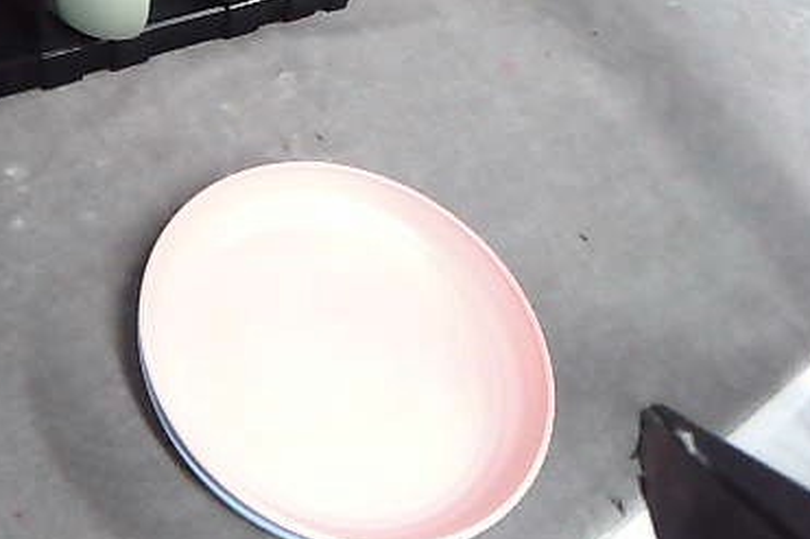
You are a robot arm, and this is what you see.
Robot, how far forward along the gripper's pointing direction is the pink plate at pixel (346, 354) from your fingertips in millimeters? 324
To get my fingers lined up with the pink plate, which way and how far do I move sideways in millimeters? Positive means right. 23
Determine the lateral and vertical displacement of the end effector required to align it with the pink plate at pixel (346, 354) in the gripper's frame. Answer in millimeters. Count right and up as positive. 23, -168
